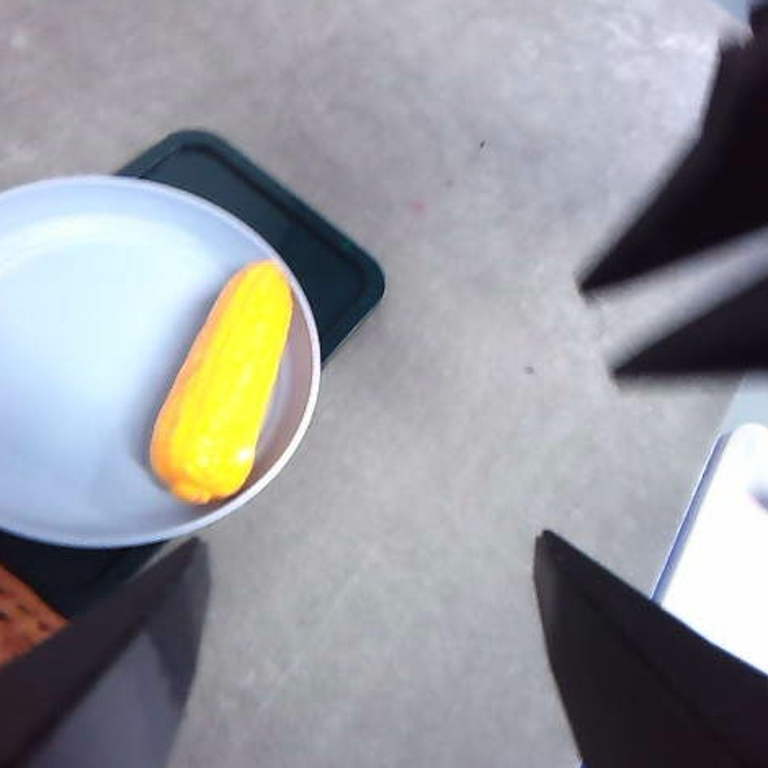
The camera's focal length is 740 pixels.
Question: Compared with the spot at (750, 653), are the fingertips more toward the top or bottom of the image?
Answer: Top.

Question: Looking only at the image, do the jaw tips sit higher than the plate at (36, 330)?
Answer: No.

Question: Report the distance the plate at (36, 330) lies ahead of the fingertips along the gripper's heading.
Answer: ~26.3 cm.

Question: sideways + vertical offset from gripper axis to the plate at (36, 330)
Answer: 17.5 cm to the left, 4.1 cm down.

